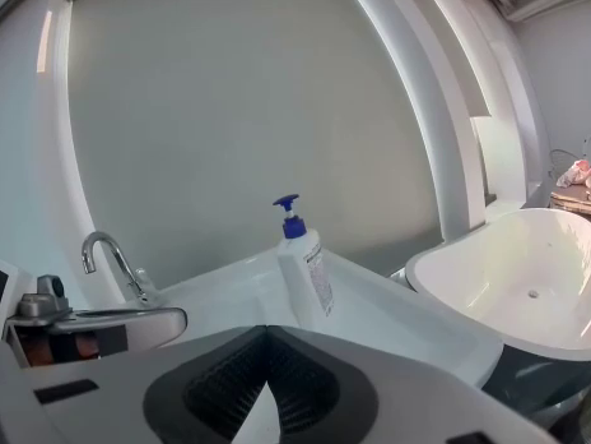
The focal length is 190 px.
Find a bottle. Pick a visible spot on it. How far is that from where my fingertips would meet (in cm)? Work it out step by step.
Where the fingertips would meet: at (260, 313), depth ≈ 10.7 cm
Bottle: at (299, 254), depth ≈ 22.9 cm
Ahead = object depth - fingertip depth = 22.9 - 10.7 = 12.2 cm
Right of the fingertips ≈ 4.1 cm
Down from the fingertips ≈ -1.5 cm
Total distance = sqrt(ahead^2 + right^2 + down^2) = sqrt(12.2^2 + 4.1^2 + (-1.5)^2) = 13.0 cm
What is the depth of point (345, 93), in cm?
68.2
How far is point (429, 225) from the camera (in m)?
0.833
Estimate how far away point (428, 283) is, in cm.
48.1
